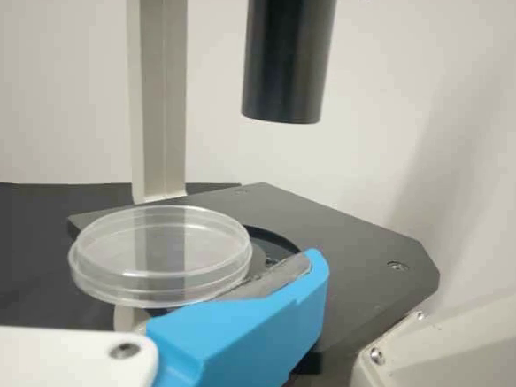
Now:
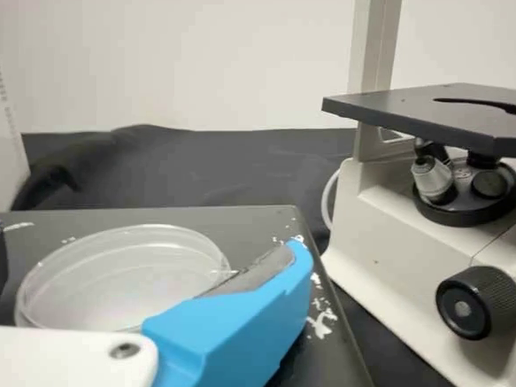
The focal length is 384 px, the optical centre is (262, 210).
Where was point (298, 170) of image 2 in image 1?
hidden
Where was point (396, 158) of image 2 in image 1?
hidden
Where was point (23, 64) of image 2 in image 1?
out of view
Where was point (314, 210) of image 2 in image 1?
hidden
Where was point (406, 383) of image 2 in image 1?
out of view
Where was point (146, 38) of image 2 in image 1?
out of view
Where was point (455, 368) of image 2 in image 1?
out of view
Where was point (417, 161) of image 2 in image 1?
hidden
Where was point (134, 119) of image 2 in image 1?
out of view
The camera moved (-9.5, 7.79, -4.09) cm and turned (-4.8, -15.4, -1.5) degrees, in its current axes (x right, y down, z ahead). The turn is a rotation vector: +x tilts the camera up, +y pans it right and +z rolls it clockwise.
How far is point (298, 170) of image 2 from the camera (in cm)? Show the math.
In image 1: hidden, so can't triangulate
Depth: about 67.9 cm
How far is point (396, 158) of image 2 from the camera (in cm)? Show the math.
In image 1: hidden, so can't triangulate
Depth: about 36.0 cm
